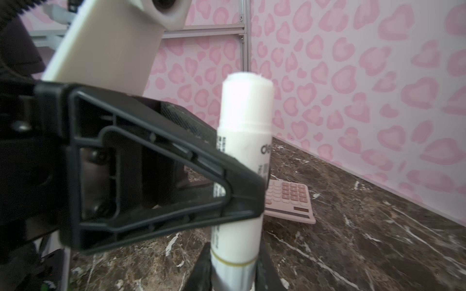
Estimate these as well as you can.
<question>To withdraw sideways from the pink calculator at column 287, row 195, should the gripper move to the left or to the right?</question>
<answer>left</answer>
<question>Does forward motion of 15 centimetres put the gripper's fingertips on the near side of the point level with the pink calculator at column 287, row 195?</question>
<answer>yep</answer>
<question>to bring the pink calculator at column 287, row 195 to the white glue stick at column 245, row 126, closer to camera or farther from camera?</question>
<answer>closer</answer>
